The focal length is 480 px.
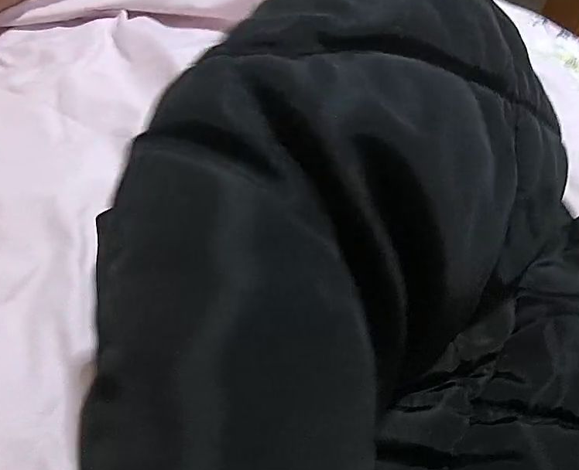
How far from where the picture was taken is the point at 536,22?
1.02 meters

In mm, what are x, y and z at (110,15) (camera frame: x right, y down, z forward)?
(-193, -254, 467)

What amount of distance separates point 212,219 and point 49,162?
11.30 inches

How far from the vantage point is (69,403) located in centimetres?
21.1

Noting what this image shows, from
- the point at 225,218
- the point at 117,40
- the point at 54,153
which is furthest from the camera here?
the point at 117,40

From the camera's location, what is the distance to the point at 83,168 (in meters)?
0.32

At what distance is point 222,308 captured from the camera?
0.07m

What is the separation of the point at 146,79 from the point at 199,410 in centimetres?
38.8

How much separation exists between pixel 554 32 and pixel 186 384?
131.9 cm

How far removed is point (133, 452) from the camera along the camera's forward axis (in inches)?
2.44

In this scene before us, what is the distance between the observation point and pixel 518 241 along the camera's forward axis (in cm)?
17.3

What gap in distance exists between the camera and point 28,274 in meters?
0.26

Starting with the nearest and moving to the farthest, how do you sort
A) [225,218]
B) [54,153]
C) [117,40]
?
[225,218]
[54,153]
[117,40]

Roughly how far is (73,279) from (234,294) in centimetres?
22.0

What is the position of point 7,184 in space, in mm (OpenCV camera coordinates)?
(-198, -42, 295)

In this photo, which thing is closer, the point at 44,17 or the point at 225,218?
the point at 225,218

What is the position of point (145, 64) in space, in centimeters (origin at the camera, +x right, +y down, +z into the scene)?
(-13.0, -16.3, 41.1)

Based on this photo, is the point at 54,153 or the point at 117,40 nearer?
the point at 54,153

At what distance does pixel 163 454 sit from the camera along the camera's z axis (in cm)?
6.2

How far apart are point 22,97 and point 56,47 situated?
90mm

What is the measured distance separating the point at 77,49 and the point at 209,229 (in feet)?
1.40

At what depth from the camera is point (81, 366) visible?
22.7 cm
